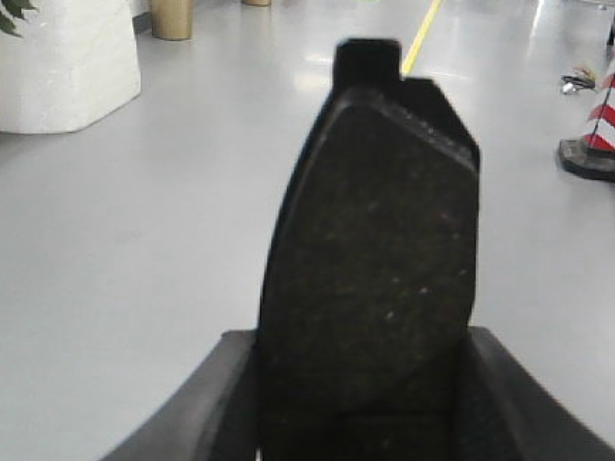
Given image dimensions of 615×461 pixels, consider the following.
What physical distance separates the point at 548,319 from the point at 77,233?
1468mm

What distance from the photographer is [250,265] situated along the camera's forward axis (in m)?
2.14

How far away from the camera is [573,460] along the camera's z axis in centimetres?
8.4

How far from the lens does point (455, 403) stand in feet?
0.39

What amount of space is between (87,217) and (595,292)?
5.417ft

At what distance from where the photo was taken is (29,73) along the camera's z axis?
2.87 meters

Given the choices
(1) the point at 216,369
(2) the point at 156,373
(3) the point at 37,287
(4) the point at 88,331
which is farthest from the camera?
(3) the point at 37,287

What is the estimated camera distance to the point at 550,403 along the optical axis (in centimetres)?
10.1

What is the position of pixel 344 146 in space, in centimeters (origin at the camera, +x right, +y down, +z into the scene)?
(0.6, -1.4, 11.6)

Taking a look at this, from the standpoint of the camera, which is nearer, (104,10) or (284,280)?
(284,280)

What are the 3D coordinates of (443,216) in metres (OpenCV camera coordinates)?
(0.023, -0.002, 0.118)

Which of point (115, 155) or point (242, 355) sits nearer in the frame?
point (242, 355)

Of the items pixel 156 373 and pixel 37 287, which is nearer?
pixel 156 373

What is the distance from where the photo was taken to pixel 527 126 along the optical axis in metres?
3.45

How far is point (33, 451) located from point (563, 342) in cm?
133.1

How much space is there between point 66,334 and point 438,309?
1833 millimetres

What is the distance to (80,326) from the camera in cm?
184.9

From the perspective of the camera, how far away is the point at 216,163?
9.234 ft

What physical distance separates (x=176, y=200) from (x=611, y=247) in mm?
1533

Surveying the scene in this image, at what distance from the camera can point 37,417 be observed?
5.133 feet

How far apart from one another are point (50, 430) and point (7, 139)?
5.709 feet

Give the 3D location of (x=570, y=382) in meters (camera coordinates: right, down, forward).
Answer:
(0.667, 0.387, 1.761)

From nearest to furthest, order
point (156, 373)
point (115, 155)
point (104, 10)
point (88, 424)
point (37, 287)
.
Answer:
1. point (88, 424)
2. point (156, 373)
3. point (37, 287)
4. point (115, 155)
5. point (104, 10)
